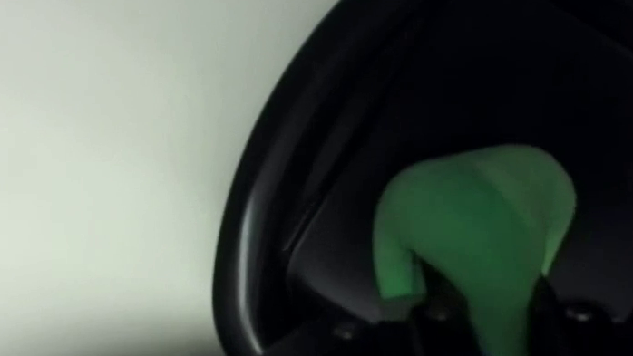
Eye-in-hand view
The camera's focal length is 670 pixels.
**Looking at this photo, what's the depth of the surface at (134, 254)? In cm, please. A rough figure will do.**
Roughly 22 centimeters.

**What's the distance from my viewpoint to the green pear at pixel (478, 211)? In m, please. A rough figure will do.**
It's roughly 0.15 meters from the lens.

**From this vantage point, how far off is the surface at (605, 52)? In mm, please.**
The camera is 189 millimeters from the surface at (605, 52).

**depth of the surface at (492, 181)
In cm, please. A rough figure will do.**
That's 16 centimeters.

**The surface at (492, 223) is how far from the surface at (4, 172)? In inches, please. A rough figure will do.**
Around 6 inches, point to point.

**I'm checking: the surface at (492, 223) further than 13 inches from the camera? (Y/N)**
N.

